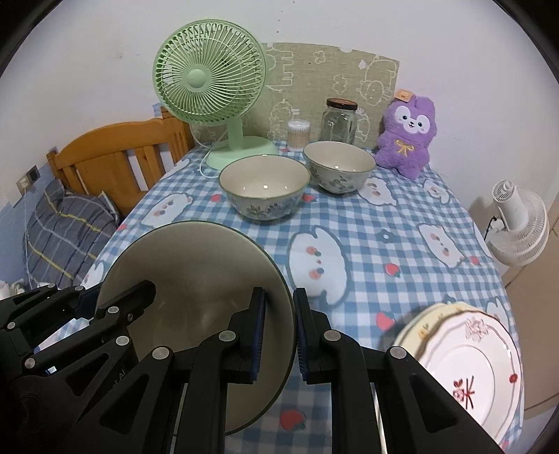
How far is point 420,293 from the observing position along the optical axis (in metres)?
0.228

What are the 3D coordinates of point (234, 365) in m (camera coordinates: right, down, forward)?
(-0.015, 0.043, 0.064)

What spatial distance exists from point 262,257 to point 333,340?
0.060 meters

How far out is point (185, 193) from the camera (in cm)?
37.1

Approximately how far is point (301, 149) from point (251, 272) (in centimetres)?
43.8

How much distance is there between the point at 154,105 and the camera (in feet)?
1.565

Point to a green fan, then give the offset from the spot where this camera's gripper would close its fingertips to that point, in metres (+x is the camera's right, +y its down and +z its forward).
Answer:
(209, 80), offset (-0.110, -0.290, 0.132)

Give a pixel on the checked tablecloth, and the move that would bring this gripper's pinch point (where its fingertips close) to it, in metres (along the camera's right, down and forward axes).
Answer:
(384, 223), offset (0.171, -0.063, 0.189)

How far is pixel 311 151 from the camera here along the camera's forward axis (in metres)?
0.359

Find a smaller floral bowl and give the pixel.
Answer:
(339, 166)

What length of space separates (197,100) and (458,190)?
805 millimetres

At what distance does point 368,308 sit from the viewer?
0.722 feet

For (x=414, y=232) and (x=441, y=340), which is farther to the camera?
(x=414, y=232)

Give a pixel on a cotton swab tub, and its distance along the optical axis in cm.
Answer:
(298,134), 45.7 cm

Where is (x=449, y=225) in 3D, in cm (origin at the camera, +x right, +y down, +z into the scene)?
(33.3, -3.0, 32.2)

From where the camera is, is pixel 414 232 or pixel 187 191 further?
pixel 187 191

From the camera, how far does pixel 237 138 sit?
44.4 cm

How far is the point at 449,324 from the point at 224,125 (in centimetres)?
64.2

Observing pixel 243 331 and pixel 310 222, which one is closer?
pixel 243 331

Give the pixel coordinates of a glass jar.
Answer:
[340,120]

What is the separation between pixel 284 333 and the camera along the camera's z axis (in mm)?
98

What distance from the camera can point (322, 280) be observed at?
0.248m

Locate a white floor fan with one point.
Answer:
(516, 223)
